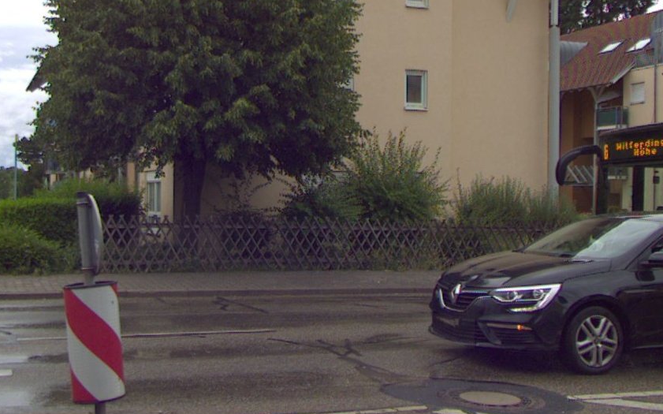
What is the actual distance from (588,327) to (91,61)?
33.9 feet

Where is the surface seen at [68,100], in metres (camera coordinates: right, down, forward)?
(-4.78, -1.87, 13.61)

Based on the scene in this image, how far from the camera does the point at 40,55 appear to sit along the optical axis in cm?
1588

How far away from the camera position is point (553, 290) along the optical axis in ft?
24.5

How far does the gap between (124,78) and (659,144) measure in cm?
899

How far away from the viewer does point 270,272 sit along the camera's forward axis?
46.5ft

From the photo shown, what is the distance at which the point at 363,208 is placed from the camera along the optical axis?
18.6 metres

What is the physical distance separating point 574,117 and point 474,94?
3089 centimetres

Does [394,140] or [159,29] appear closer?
[159,29]

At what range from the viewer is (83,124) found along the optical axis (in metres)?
14.3

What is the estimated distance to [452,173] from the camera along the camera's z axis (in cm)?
2388

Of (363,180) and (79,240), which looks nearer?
(79,240)

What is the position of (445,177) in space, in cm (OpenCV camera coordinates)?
(323, -83, 2353)

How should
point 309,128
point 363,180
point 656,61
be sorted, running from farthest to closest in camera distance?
1. point 656,61
2. point 363,180
3. point 309,128

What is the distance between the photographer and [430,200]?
18.9 meters

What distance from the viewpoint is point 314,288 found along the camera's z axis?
13157 mm

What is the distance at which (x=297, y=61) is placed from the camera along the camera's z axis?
1365 cm

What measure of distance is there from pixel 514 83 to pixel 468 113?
180cm

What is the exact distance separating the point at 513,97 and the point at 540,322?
18.1m

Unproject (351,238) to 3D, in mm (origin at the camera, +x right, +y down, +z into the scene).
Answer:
(419, 711, 18674)

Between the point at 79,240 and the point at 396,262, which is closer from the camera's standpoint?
the point at 79,240

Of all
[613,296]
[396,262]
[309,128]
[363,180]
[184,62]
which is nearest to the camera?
[613,296]

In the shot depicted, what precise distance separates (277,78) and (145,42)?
259 centimetres
